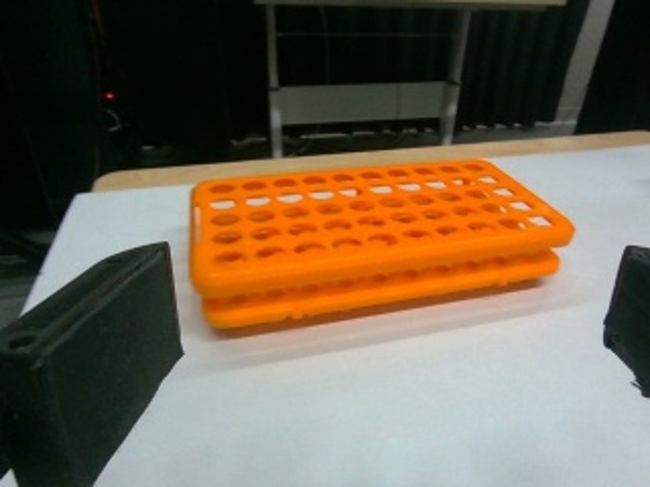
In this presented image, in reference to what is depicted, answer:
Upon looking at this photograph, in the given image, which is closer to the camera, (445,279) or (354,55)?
(445,279)

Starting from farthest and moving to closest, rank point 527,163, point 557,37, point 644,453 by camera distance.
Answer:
1. point 557,37
2. point 527,163
3. point 644,453

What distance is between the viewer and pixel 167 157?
1935mm

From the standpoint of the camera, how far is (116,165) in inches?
57.95

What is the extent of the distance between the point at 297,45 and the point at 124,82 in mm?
727

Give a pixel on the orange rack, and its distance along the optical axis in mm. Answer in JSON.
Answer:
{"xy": [364, 234], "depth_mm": 272}

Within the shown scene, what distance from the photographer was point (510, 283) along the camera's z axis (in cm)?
30.7

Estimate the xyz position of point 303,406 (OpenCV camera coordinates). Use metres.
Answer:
(-0.010, 0.082, 0.221)

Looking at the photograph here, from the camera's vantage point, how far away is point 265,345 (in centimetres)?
25.6

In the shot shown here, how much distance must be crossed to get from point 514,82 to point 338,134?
102.4cm

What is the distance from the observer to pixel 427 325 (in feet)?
0.890

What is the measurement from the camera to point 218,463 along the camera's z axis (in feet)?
0.645

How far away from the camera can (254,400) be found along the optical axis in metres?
0.225

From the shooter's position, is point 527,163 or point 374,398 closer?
point 374,398

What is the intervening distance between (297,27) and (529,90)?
1386mm

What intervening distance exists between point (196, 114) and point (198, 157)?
18.5cm

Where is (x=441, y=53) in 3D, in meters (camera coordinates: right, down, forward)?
(0.576, -0.934, 2.129)

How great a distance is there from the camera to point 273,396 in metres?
0.227
